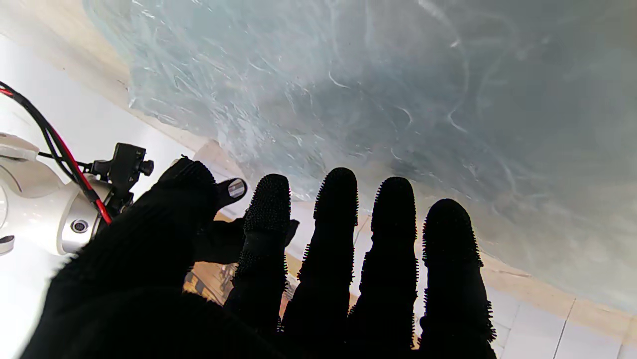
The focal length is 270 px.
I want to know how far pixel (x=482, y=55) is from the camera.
6.6 centimeters

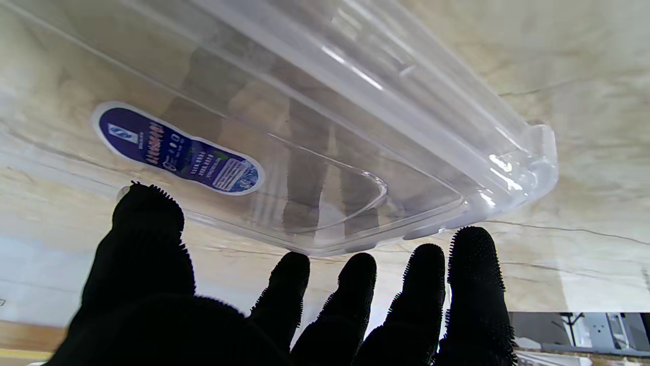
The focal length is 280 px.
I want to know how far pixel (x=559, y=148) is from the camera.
8.6 centimeters

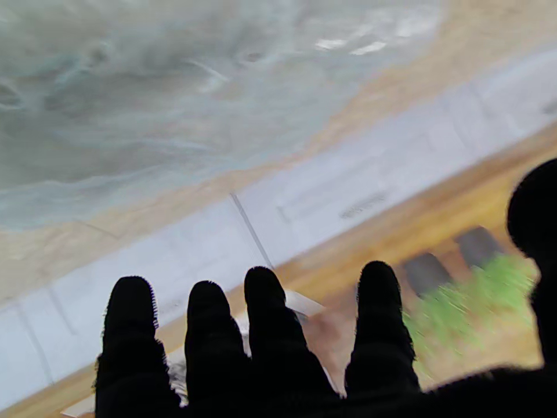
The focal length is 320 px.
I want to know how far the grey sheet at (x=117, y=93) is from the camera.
16.2 centimeters

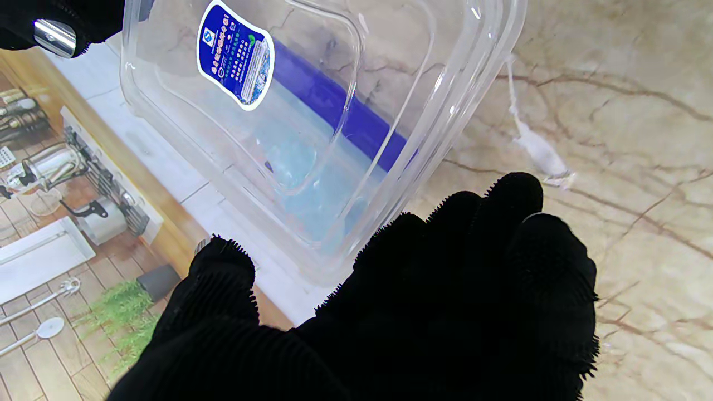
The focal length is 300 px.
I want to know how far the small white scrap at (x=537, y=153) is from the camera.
17.9 centimeters

